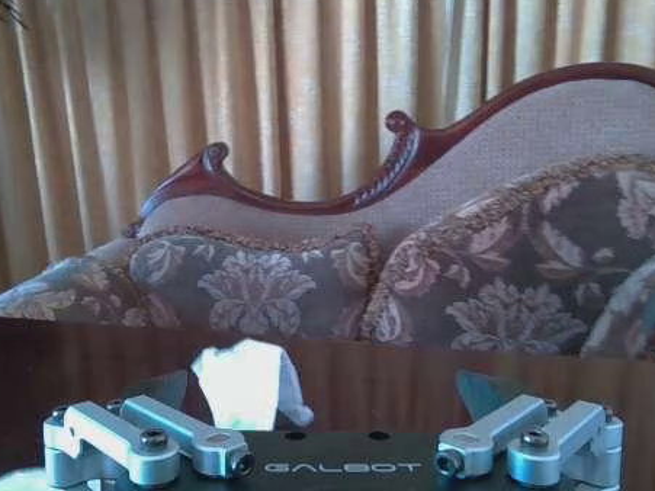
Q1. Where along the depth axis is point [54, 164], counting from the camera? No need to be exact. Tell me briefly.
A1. Looks like 2.5 m.

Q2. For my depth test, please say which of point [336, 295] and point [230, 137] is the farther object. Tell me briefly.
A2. Point [230, 137], it's more distant.

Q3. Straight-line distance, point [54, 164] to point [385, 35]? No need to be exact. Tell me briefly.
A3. I get 1.5 m.

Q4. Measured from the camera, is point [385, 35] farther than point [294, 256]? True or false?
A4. true

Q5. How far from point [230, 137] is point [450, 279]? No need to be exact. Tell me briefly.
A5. I'd say 1.3 m.

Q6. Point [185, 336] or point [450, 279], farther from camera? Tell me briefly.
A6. Farther: point [450, 279]

